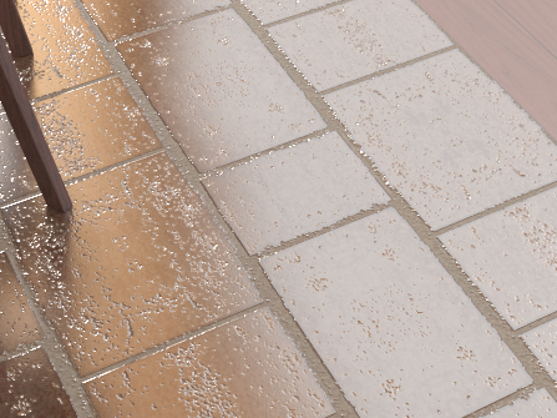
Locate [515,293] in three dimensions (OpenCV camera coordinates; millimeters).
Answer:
(494, 176, 2302)

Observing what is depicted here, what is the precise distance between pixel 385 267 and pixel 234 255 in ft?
1.06

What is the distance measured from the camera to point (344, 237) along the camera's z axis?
7.90 feet

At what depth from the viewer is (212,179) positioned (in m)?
2.53

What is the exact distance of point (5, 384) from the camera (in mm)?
2152

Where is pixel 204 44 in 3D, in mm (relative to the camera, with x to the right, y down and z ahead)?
(-190, -426, 2858)

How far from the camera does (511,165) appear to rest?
2.56 meters

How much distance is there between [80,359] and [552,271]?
3.28 ft

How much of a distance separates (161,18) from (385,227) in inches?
36.4

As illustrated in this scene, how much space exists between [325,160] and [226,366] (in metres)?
0.61

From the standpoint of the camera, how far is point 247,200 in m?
2.48

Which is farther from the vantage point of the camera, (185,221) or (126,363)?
(185,221)

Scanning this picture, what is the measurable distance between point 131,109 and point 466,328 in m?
0.99

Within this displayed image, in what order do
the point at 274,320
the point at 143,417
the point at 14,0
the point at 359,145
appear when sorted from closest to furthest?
the point at 143,417
the point at 274,320
the point at 359,145
the point at 14,0

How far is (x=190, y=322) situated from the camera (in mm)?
2252

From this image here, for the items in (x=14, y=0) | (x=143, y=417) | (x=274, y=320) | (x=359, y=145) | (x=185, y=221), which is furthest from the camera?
(x=14, y=0)

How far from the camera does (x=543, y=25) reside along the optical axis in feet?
9.56

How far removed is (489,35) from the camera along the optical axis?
2.88m

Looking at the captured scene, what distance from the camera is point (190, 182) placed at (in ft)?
8.27

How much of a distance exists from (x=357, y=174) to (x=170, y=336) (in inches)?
23.9

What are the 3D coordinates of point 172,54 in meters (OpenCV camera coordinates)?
(-0.27, -0.40, 2.83)

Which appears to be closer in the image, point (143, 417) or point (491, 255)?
point (143, 417)
